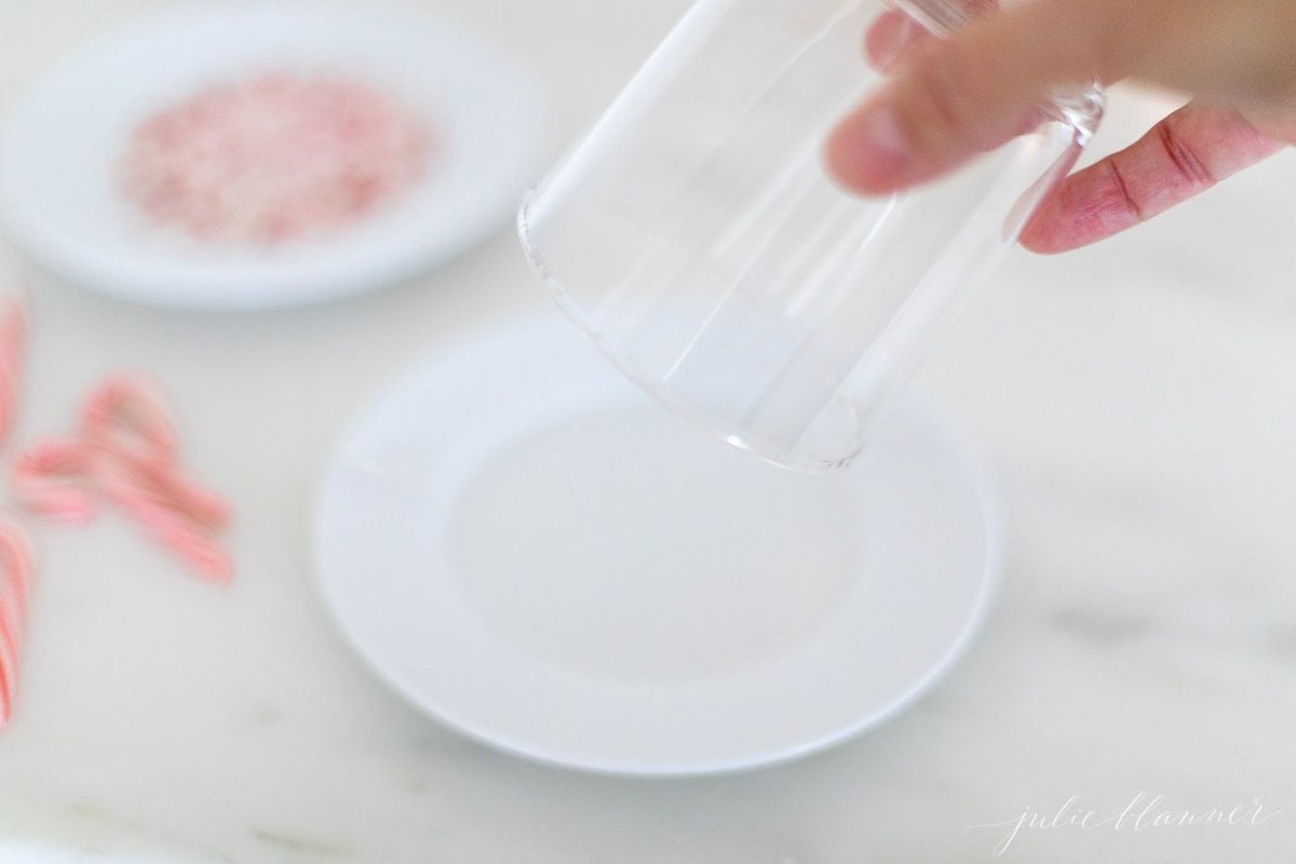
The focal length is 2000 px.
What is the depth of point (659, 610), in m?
0.492
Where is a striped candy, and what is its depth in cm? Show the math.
Position in the image: (127, 474)
Endpoints: (54, 437), (231, 563)
Span in pixels = sqrt((231 - 54)**2 + (563 - 437)**2) = 217 px
Physical span ~ 5.6 cm
Depth = focal length * physical span / span in pixels = 2000 * 5.6 / 217 = 51.6 cm
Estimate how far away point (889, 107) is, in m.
0.365
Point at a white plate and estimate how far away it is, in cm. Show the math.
Position in the image: (637, 564)
Endpoints: (316, 517), (980, 616)
Span in pixels = sqrt((980 - 316)**2 + (616 - 517)**2) = 671 px
Physical span ~ 16.6 cm
Depth = focal length * physical span / span in pixels = 2000 * 16.6 / 671 = 49.5 cm
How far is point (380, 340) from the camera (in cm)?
57.8
